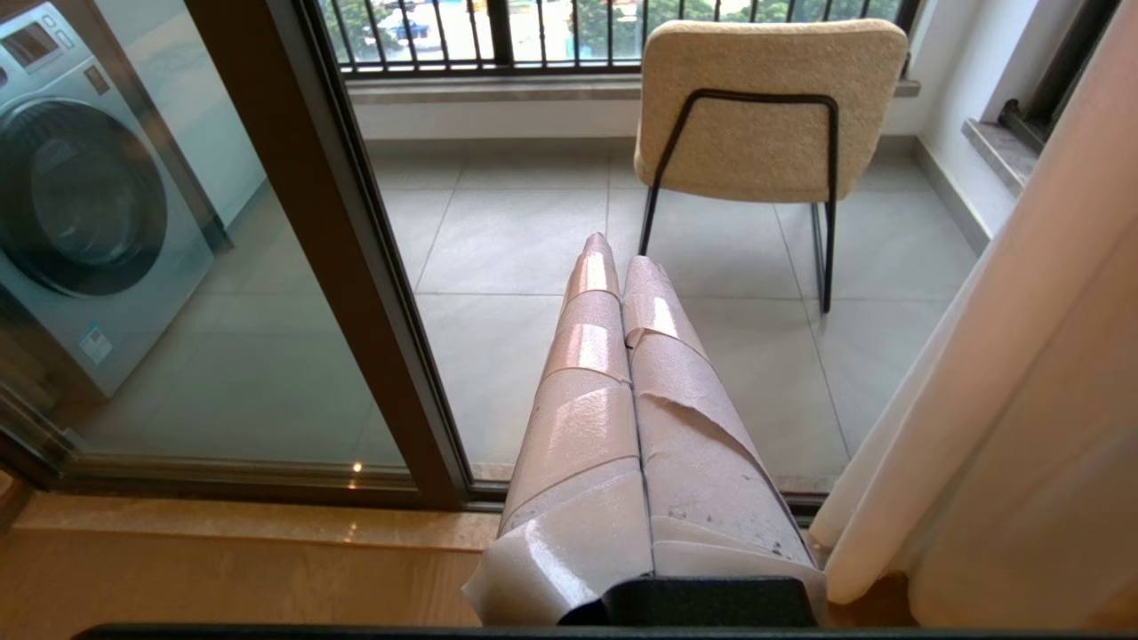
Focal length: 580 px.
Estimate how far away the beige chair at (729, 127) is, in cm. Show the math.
Physical span ≈ 57.0 cm
Edges: (642, 101), (864, 169)
Span in the image = sqrt((864 - 642)^2 + (169 - 101)^2) = 232 px
Distance = focal length * physical span / span in the image = 580 * 57.0 / 232 = 142.5 cm
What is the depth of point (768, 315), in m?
1.725
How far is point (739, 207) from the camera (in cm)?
209.1
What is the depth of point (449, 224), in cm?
211.7
